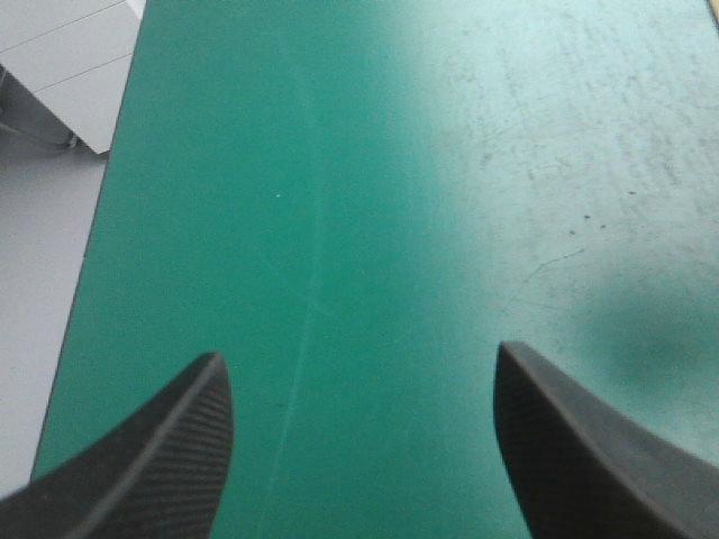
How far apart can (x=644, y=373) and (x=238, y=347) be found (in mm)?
233

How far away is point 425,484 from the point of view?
0.281 meters

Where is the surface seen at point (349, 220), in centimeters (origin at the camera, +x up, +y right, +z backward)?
(1.5, -0.4, -38.5)

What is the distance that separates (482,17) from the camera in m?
0.452

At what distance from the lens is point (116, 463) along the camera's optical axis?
0.076m

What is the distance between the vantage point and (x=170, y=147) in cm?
49.5

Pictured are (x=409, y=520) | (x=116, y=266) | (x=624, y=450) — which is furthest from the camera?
(x=116, y=266)

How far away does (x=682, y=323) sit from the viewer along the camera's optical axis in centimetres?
28.1

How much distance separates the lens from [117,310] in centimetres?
41.1

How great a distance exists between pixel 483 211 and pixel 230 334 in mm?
183

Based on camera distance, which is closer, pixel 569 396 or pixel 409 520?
pixel 569 396

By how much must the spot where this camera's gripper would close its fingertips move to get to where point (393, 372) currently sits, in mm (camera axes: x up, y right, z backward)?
(-43, 20, -197)

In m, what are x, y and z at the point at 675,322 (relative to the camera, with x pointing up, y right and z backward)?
(-0.041, 0.161, -0.282)

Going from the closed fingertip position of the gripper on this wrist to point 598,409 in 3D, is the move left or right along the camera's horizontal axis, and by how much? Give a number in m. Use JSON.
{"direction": "right", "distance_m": 0.037}

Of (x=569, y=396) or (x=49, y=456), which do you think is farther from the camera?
(x=49, y=456)

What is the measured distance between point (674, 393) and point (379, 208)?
202 mm

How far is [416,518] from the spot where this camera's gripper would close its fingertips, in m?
0.189

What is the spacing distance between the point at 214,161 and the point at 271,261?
4.98 inches

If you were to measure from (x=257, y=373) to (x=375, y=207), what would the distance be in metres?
0.135

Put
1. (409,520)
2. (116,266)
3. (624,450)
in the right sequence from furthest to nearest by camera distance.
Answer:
1. (116,266)
2. (409,520)
3. (624,450)

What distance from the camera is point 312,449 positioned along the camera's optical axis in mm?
310

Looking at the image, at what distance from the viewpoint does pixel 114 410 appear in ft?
1.204

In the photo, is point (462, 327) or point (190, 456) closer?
point (190, 456)

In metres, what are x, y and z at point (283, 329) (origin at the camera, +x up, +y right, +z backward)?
(-0.056, -0.046, -0.356)

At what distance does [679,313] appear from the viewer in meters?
0.284

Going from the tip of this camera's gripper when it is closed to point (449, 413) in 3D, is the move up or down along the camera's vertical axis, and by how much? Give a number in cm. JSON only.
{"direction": "down", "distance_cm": 6.0}

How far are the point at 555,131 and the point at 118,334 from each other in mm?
333
